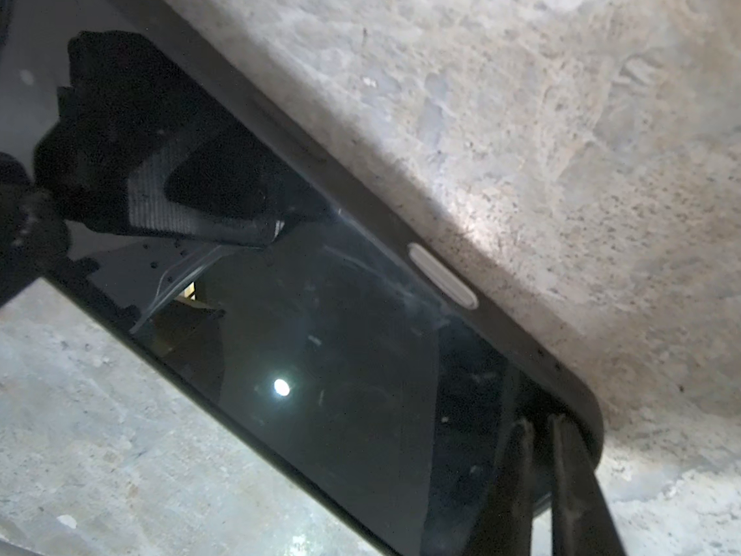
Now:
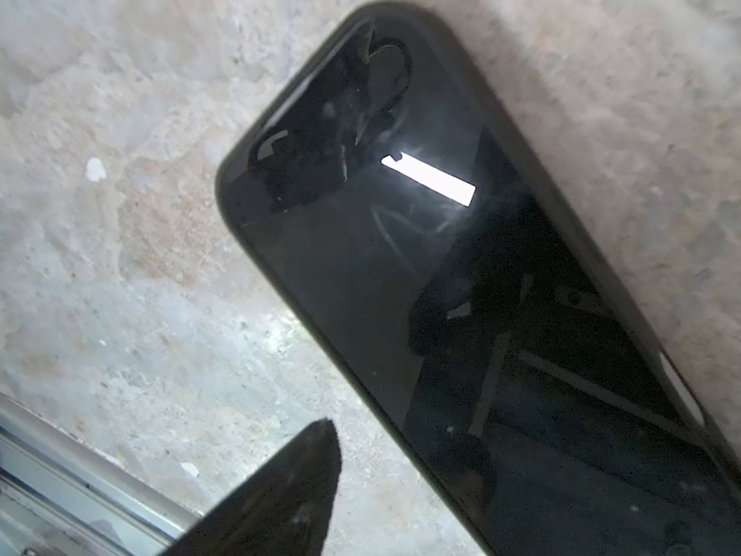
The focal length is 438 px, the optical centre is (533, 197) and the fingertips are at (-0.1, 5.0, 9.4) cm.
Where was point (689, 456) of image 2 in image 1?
[475, 347]
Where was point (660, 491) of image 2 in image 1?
[458, 391]
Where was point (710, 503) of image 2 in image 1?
[501, 387]
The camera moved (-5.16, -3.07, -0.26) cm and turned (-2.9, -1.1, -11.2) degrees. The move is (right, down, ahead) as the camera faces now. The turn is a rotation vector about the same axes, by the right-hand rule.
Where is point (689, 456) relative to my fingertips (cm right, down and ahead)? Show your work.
Same point in image 1: (475, 347)
Lens distortion: small
With the camera's turn undone = (475, 347) rotated by (2.9, 1.1, 11.2) degrees = (459, 309)
Shift in x = 459 - 689 = -230 px
Pixels from centre = 459 - 533 = -74 px
Depth = (focal length * move right - pixels from centre * move ahead) / shift = (438 * (-5.16) - (-74) * (-0.26)) / (-230) = (-2260.08 - 19.24) / (-230) = -2279.32 / (-230) = 9.9 cm
Right of the camera ~ 3.5 cm
Down from the camera ~ 5.5 cm
Offset = (right, down, depth) - fingertips = (3.5, 5.5, 9.9) - (-0.1, 5.0, 9.4) = (3.6, 0.5, 0.5) cm
Between the fingers? maybe
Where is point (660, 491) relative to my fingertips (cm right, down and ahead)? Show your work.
Same point in image 1: (458, 391)
Lens distortion: small
With the camera's turn undone = (458, 391) rotated by (2.9, 1.1, 11.2) degrees = (435, 348)
Shift in x = 435 - 660 = -225 px
Pixels from centre = 435 - 533 = -98 px
Depth = (focal length * move right - pixels from centre * move ahead) / shift = (438 * (-5.16) - (-98) * (-0.26)) / (-225) = (-2260.08 - 25.48) / (-225) = -2285.56 / (-225) = 10.2 cm
Right of the camera ~ 3.0 cm
Down from the camera ~ 6.4 cm
Offset = (right, down, depth) - fingertips = (3.0, 6.4, 10.2) - (-0.1, 5.0, 9.4) = (3.1, 1.4, 0.8) cm
Between the fingers? maybe
